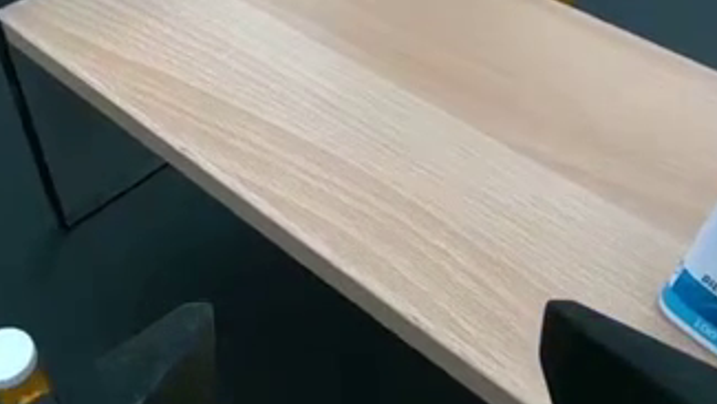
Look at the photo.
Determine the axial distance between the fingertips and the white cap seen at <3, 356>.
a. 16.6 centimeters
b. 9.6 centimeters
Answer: a.
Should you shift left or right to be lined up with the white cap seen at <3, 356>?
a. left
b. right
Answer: a.
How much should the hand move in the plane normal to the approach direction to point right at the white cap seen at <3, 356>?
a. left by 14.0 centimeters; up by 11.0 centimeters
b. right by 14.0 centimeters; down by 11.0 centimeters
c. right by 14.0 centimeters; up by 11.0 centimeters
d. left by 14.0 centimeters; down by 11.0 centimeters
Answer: d.
